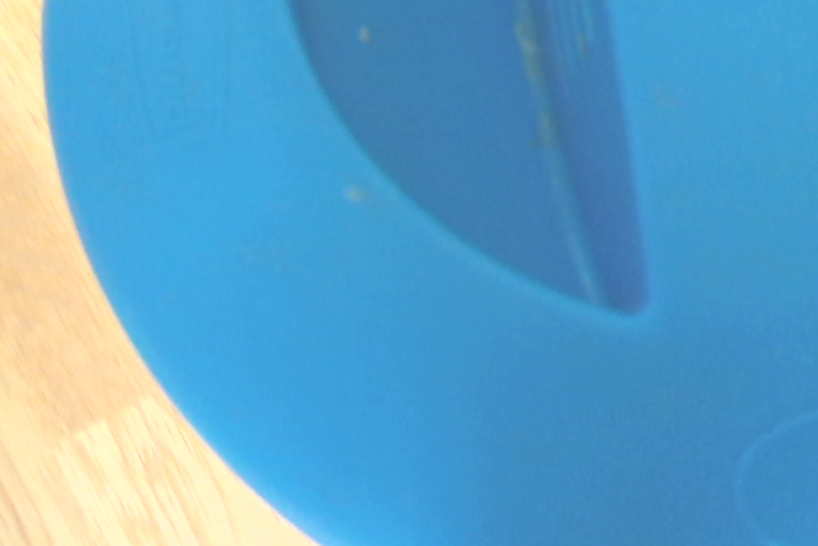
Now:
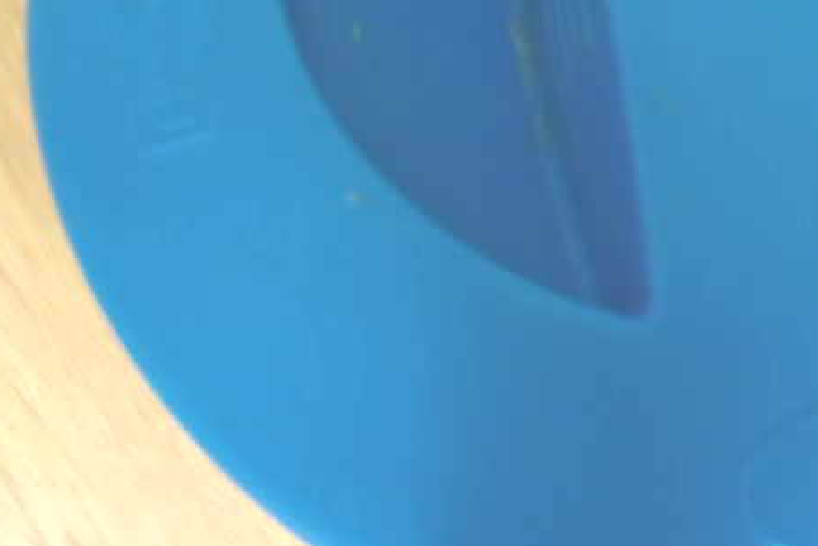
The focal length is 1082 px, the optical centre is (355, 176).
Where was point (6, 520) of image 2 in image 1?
out of view
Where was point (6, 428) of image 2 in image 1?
[249, 510]
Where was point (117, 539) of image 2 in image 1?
out of view
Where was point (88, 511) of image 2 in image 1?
out of view
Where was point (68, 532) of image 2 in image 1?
out of view
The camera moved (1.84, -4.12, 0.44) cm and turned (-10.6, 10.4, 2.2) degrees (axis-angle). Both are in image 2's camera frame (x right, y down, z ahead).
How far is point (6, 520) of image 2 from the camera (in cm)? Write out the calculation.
Same point in image 1: out of view, so can't triangulate
Estimated depth ~ 40.5 cm
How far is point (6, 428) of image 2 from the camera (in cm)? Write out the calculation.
Same point in image 1: (249, 510)
Lens distortion: small
With the camera's turn undone = (249, 510) rotated by (10.6, -10.4, -2.2) degrees = (62, 315)
Parallax in y = 315 - 428 = -113 px
Pixels from centre = 315 - 176 = 139 px
Depth = (focal length * move down - pixels from centre * move ahead) / parallax = (1082 * (-4.12) - 139 * 0.44) / (-113) = (-4457.84 - 61.16) / (-113) = -4519 / (-113) = 40.0 cm
